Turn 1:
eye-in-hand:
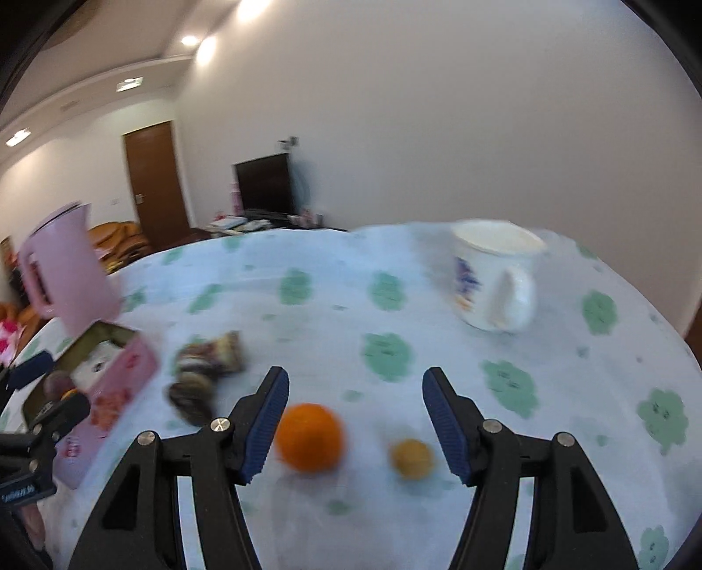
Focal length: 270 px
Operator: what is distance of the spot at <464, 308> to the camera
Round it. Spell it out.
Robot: twenty-seven centimetres
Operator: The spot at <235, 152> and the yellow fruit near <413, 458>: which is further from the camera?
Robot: the spot at <235, 152>
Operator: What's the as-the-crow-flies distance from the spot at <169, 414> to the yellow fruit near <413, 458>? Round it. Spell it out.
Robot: twenty-one centimetres
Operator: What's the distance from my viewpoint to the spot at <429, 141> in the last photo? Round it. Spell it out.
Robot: one hundred six centimetres
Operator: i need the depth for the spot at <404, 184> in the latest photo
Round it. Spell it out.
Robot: one hundred twenty-five centimetres
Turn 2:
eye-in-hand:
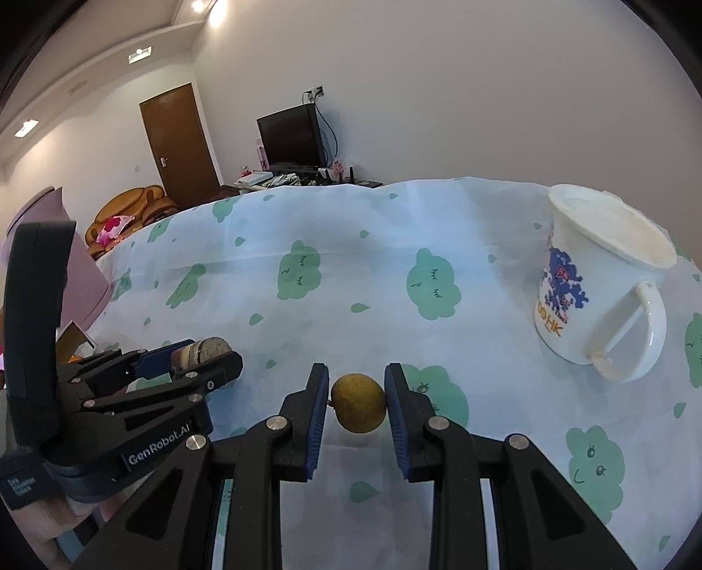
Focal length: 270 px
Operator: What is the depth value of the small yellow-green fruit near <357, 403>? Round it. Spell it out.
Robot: ten centimetres
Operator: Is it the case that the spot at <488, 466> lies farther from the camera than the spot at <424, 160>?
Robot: no
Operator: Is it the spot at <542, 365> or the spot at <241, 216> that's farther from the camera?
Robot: the spot at <241, 216>
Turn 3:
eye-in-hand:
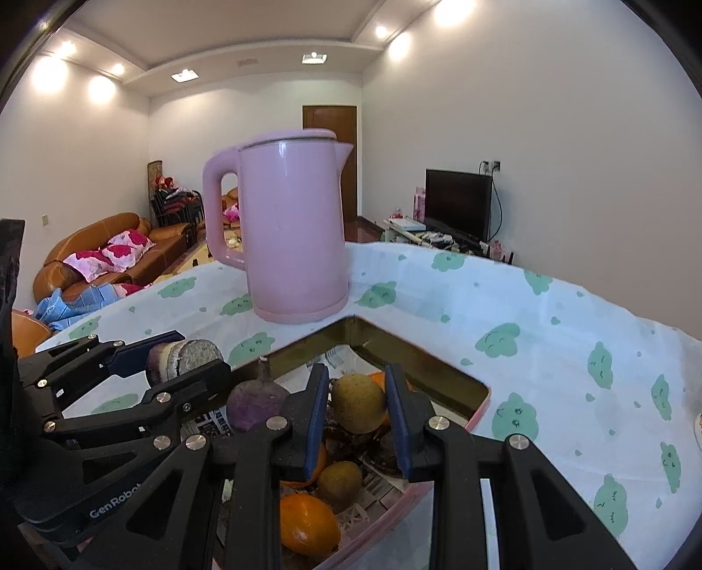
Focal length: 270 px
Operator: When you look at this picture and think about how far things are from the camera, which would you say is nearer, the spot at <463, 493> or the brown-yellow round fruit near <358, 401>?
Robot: the spot at <463, 493>
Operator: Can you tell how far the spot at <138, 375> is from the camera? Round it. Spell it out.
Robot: twenty-two centimetres
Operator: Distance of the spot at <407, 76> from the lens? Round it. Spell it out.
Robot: two hundred ten centimetres
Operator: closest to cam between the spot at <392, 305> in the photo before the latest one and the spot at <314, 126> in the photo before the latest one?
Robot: the spot at <392, 305> in the photo before the latest one
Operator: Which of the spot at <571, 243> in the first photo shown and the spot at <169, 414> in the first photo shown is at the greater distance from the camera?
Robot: the spot at <571, 243> in the first photo shown
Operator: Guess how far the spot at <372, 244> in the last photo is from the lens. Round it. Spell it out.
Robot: forty-three centimetres
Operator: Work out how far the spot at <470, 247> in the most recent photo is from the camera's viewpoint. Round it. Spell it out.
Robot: one hundred fifty-nine centimetres
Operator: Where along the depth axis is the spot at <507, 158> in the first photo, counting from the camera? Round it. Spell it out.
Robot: eighty-seven centimetres
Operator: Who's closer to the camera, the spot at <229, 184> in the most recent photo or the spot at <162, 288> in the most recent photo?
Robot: the spot at <162, 288> in the most recent photo
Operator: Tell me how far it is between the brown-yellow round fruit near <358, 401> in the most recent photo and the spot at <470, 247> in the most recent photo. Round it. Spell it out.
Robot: one hundred seventy centimetres
